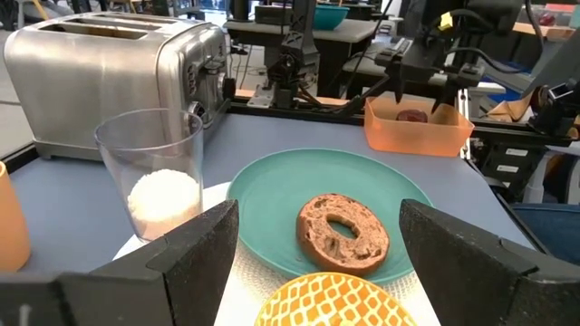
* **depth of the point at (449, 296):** 7.8 centimeters.
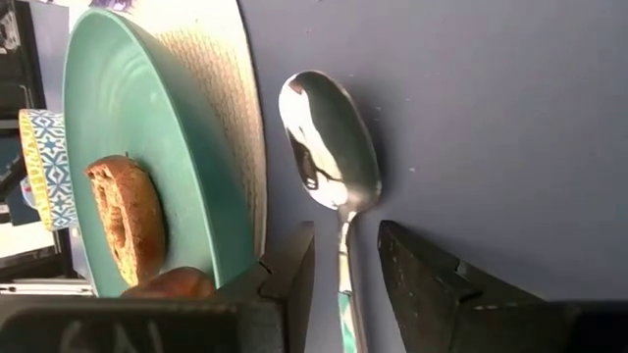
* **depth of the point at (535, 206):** 7.3 centimeters.
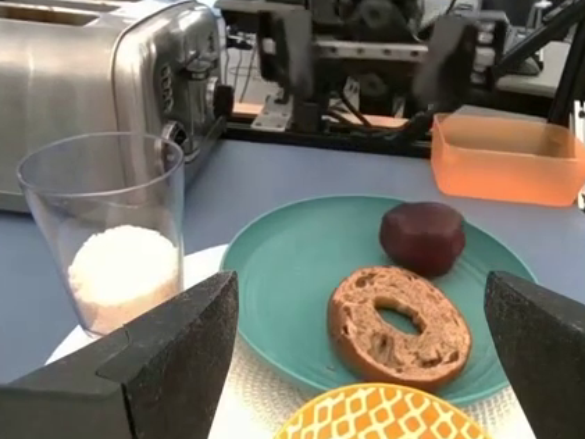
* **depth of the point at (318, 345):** 33.4 centimeters.
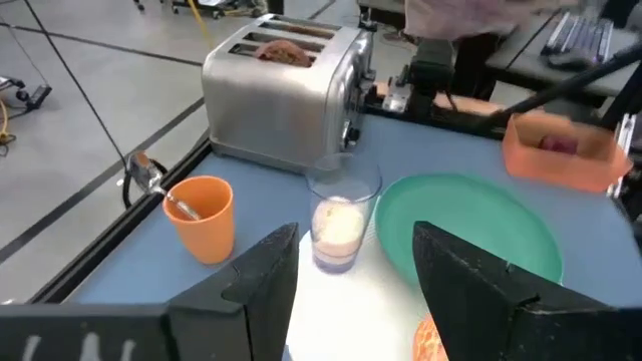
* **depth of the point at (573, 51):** 86.3 centimeters.
